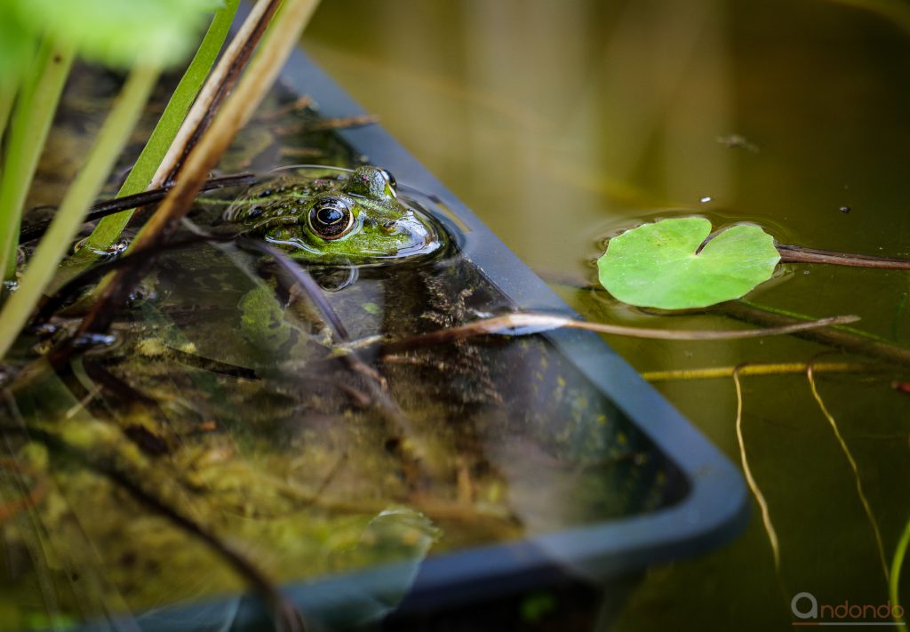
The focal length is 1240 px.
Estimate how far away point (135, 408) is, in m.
0.224
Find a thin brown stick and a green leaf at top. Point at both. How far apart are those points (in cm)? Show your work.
Thin brown stick: at (600, 328), depth: about 23.6 cm
Green leaf at top: at (682, 267), depth: about 25.9 cm
Difference across the image: about 2.4 cm
Depth difference = 25.9 - 23.6 = 2.3 cm
Total distance = sqrt(difference across the image^2 + depth difference^2) = sqrt(2.4^2 + 2.3^2) = 3.3 cm
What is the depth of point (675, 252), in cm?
26.4
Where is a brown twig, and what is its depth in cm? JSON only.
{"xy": [136, 202], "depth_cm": 24.6}
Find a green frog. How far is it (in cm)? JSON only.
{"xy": [337, 218], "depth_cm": 27.9}
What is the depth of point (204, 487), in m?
0.211
